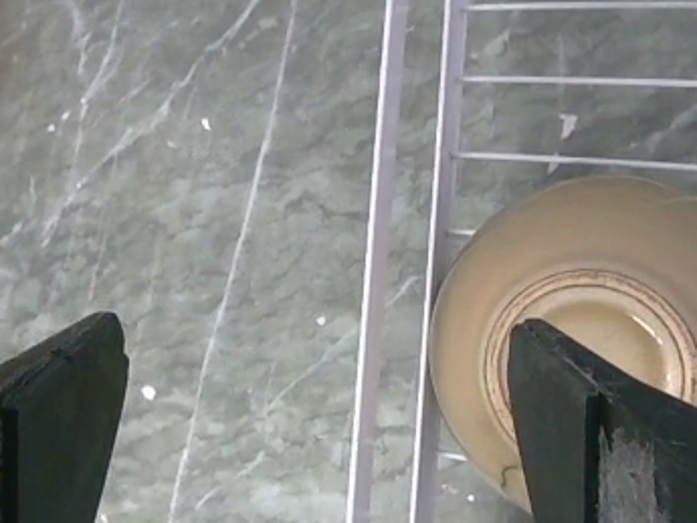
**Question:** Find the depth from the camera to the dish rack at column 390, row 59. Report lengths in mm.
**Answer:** Around 222 millimetres.

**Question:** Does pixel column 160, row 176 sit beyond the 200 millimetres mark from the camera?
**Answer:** Yes

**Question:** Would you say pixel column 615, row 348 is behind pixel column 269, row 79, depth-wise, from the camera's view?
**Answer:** No

